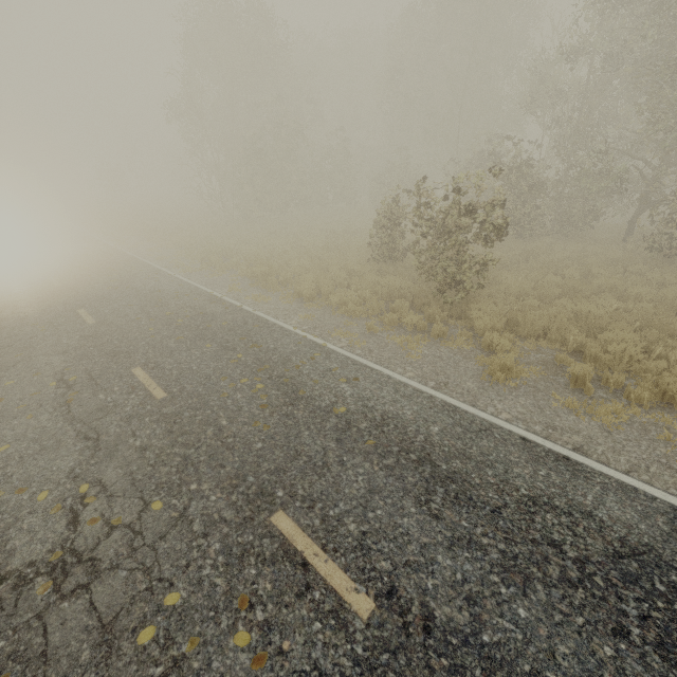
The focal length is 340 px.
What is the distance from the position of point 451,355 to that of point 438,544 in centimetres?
477

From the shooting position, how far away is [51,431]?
18.6 feet

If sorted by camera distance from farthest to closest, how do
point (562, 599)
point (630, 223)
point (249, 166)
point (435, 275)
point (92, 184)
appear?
point (92, 184), point (249, 166), point (630, 223), point (435, 275), point (562, 599)

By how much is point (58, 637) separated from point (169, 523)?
1.24 m

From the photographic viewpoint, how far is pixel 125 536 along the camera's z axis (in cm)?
400

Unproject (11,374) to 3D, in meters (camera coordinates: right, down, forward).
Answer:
(-7.03, 0.78, 7.27)

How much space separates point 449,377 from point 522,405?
145cm

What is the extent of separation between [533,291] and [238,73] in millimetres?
23620

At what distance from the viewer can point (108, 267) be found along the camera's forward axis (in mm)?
14867

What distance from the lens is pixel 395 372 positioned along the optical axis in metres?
7.11

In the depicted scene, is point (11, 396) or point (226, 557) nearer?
point (226, 557)

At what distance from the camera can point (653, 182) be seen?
1377cm

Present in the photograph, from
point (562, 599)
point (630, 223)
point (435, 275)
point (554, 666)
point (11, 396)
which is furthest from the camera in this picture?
point (630, 223)

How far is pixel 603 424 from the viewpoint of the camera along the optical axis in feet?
19.0

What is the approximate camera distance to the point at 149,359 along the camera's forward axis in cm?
762

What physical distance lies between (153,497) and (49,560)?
1.12 metres

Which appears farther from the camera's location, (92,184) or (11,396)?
(92,184)

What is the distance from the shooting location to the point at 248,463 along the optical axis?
16.1ft

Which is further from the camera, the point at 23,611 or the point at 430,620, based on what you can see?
the point at 23,611

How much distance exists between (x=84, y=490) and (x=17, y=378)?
438 cm

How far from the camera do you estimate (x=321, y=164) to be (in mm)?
26438

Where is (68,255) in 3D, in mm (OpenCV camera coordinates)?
(-13524, -4155, 16938)
